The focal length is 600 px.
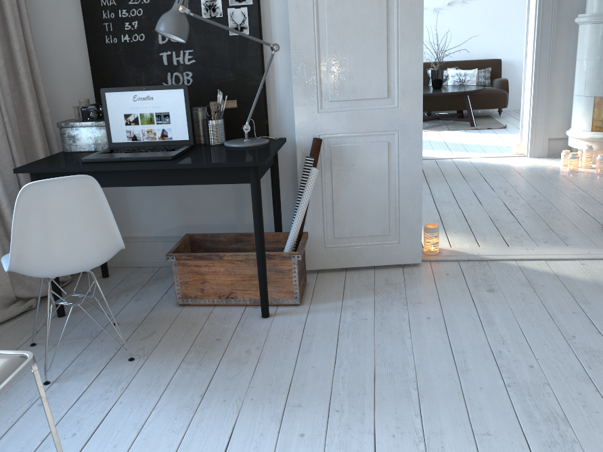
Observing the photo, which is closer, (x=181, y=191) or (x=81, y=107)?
(x=81, y=107)

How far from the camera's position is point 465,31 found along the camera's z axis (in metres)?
9.57

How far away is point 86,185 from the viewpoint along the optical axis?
2.21 meters

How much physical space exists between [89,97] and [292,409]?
2.19 m

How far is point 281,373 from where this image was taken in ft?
7.71

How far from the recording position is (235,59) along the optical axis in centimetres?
316

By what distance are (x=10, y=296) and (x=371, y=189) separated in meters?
1.93

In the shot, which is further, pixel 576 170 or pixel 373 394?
pixel 576 170

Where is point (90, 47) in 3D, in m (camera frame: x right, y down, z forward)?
(-1.14, -0.96, 3.23)

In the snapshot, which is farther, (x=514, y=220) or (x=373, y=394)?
(x=514, y=220)

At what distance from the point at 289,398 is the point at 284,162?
1531 millimetres

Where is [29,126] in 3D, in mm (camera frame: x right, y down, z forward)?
(-1415, -515, 3119)

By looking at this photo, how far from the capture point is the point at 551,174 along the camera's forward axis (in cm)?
532

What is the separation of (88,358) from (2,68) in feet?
4.94

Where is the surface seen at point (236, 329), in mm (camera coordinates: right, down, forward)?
(-296, 474, 2732)

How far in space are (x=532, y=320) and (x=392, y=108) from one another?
125 cm

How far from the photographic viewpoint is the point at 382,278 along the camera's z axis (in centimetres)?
323

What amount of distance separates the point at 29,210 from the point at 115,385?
0.74 meters

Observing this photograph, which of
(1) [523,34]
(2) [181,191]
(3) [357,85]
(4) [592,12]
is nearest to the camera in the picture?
(3) [357,85]

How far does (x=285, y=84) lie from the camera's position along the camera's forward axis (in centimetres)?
323

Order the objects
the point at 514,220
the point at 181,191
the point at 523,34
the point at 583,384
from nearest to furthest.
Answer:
the point at 583,384 → the point at 181,191 → the point at 514,220 → the point at 523,34

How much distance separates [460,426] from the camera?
197cm

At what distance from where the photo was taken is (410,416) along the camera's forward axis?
2.04 meters
